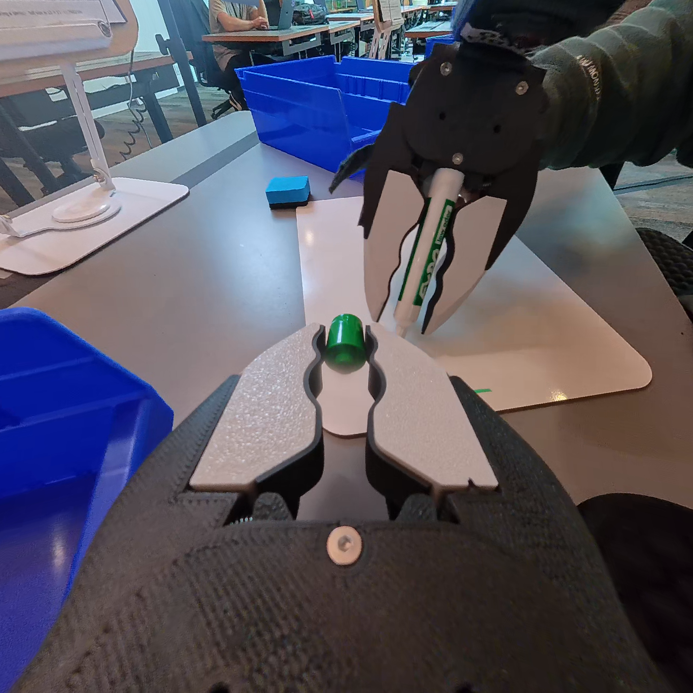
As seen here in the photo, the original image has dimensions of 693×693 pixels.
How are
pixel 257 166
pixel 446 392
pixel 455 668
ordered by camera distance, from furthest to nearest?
pixel 257 166, pixel 446 392, pixel 455 668

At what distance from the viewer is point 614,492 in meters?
0.151

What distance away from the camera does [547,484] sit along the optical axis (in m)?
0.064

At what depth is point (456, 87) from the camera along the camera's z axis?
15.4 cm

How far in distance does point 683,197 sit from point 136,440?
118.79 inches

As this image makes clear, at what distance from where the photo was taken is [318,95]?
0.375 meters

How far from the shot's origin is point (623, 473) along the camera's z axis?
15.7 cm

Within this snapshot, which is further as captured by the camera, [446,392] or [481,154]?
[481,154]

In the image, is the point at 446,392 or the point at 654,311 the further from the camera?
the point at 654,311

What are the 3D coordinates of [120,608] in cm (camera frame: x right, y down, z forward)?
(-3.3, 3.8, 4.3)

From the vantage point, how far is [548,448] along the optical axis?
167 mm

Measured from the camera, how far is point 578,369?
0.654ft

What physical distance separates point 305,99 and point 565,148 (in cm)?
34.0

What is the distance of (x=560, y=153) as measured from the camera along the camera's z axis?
230 millimetres

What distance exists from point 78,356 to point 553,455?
0.237 meters

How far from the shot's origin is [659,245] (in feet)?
0.995

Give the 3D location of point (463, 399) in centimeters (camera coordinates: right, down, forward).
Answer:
(3.5, 1.5, 8.6)

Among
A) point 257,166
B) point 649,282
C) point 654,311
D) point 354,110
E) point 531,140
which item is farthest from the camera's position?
point 354,110

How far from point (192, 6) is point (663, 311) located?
4594 millimetres

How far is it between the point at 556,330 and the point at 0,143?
213.1cm

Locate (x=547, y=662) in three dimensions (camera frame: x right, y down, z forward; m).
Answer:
(0.027, 0.042, 0.038)

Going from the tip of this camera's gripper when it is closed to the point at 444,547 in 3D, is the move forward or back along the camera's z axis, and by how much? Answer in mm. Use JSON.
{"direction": "back", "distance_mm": 95}

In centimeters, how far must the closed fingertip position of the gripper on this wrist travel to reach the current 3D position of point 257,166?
46.1

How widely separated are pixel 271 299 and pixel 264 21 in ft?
12.973

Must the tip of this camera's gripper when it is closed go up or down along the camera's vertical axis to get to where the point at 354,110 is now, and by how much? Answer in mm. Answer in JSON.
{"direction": "up", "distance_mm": 460}

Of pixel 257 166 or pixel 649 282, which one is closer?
pixel 649 282

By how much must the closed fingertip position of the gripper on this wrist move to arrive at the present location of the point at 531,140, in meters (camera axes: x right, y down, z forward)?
(0.101, -0.103, 0.013)
